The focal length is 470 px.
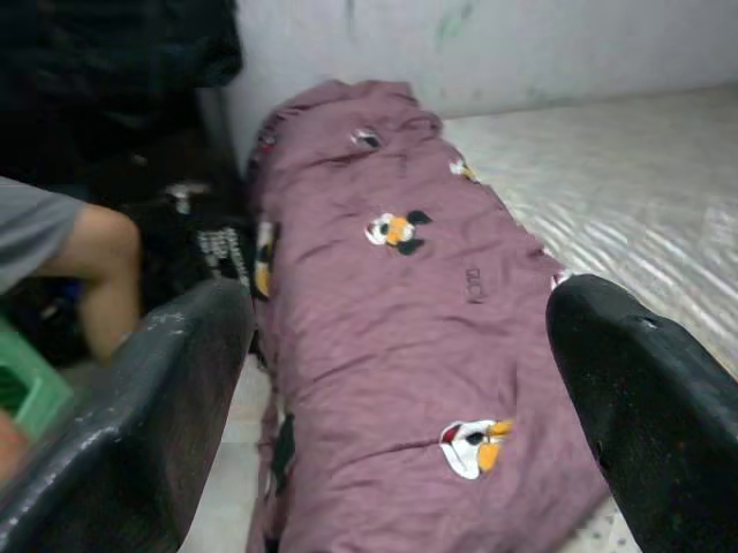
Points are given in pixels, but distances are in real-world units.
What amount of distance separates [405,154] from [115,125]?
618 mm

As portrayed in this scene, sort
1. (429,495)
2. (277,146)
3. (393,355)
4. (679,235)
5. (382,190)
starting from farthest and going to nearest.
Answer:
(277,146) > (382,190) > (679,235) > (393,355) > (429,495)

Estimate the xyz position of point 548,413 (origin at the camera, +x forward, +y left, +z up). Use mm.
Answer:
(443, -162, -128)

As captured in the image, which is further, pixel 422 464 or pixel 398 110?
pixel 398 110

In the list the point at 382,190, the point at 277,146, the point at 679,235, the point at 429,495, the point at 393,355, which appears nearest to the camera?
the point at 429,495

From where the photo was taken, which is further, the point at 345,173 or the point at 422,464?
the point at 345,173

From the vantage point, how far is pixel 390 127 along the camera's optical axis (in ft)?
4.028

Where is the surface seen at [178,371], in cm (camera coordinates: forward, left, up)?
(6.6, 2.8, -1.3)

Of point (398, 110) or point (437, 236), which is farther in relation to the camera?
point (398, 110)

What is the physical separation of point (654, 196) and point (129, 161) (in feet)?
3.566

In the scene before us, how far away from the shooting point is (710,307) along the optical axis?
0.664m

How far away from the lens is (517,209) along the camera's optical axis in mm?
943

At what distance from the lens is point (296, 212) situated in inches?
36.70

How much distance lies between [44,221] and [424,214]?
63.5 centimetres

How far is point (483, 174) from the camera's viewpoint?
1.098 metres

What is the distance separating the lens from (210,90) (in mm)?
1007

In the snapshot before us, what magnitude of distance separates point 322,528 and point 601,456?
413 mm

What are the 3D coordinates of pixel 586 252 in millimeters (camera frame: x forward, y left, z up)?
(800, -357, 39)

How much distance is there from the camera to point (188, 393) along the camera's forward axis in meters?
0.070

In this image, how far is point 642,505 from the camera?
7.1 cm

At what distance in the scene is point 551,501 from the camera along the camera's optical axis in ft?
1.274

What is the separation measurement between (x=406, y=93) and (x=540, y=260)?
78.7 centimetres

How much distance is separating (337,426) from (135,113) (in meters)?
0.767
